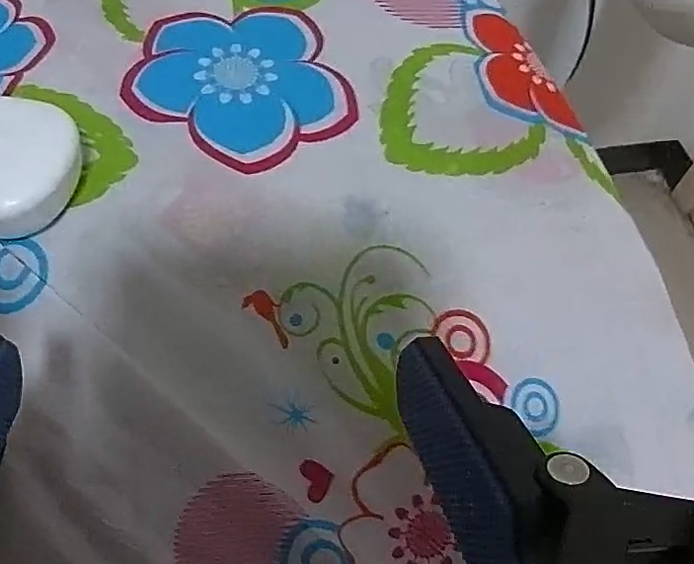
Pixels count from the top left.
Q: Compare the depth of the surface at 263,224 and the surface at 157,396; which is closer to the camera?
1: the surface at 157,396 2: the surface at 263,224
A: 1
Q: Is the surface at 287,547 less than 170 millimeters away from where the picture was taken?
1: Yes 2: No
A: 1
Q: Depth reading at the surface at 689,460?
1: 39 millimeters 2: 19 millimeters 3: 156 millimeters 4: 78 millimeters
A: 3
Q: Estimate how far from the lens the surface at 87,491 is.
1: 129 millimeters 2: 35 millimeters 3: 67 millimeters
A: 1
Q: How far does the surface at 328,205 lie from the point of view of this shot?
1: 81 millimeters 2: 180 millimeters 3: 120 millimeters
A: 2
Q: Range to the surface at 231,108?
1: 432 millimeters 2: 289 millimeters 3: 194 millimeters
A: 3
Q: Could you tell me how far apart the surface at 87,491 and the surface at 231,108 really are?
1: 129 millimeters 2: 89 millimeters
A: 1
